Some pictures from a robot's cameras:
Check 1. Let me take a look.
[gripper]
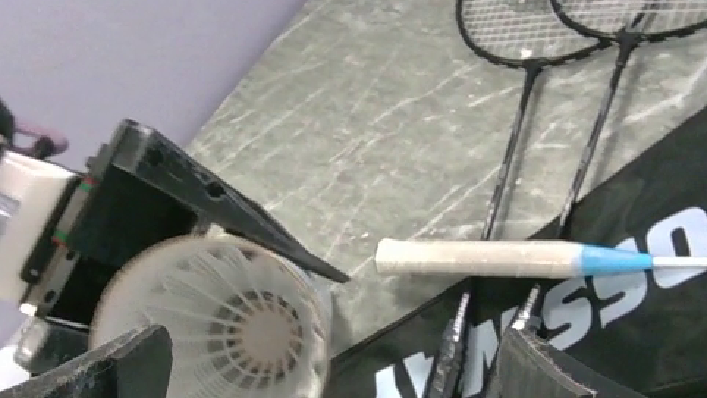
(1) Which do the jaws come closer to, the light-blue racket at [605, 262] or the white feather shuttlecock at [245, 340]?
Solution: white feather shuttlecock
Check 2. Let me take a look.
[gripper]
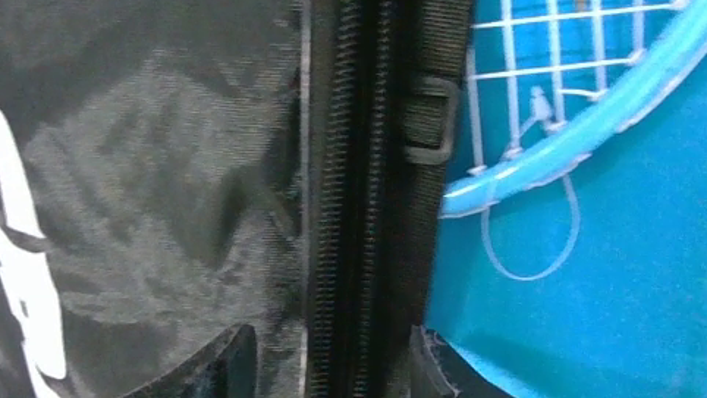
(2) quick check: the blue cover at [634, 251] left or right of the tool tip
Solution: right
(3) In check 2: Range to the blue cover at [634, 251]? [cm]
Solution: 12.9
